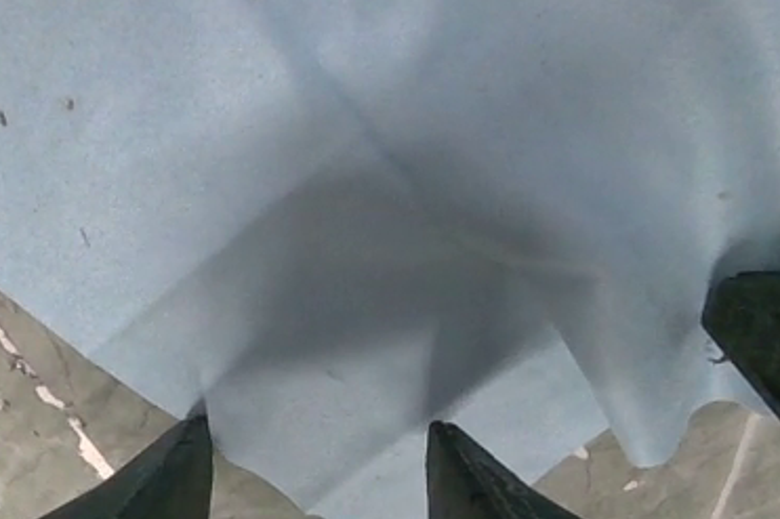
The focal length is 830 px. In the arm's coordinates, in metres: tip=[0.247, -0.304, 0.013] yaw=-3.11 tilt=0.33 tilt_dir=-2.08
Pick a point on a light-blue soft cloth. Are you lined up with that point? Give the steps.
Light-blue soft cloth: pixel (360, 131)
Going straight down, the gripper lands at: (323, 409)
Gap right in the picture ≈ 0.007 m
Gap up in the picture ≈ 0.055 m
Picture right, in the arm's axes = (cos(yaw), sin(yaw)) = (cos(-3.11), sin(-3.11)) = (-1.000, -0.032)
Picture up, in the arm's axes = (-sin(yaw), cos(yaw)) = (0.032, -1.000)
Move = gap right × picture right + gap up × picture up = 0.007 × (-1.000, -0.032) + 0.055 × (0.032, -1.000) = (-0.005, -0.055) m
Goal = tip + move = (0.247, -0.304) + (-0.005, -0.055) = (0.242, -0.359) m
Length of the move = √((-0.005)² + (-0.055)²) = 0.055 m
Lined up (within 0.02 m)? 0.055 ≥ 0.02, so no
